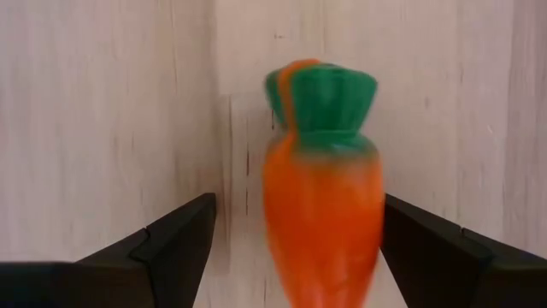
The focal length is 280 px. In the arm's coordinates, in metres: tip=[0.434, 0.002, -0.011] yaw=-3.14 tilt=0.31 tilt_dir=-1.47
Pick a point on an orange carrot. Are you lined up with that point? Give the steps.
Orange carrot: at (322, 197)
Where the gripper would land: (297, 203)
Error right in the image ≈ 0.004 m
Error up in the image ≈ 0.010 m
Image right, in the arm's axes = (cos(yaw), sin(yaw)) = (cos(-3.14), sin(-3.14)) = (-1.000, -0.002)
Image up, in the arm's axes = (-sin(yaw), cos(yaw)) = (0.002, -1.000)
Move = error right × image right + error up × image up = 0.004 × (-1.000, -0.002) + 0.010 × (0.002, -1.000) = (-0.004, -0.010) m
New position = tip + move = (0.434, 0.002) + (-0.004, -0.010) = (0.430, -0.008) m
Distance to move = √((-0.004)² + (-0.010)²) = 0.011 m
Lined up (within 0.02 m)? 0.011 < 0.02, so yes
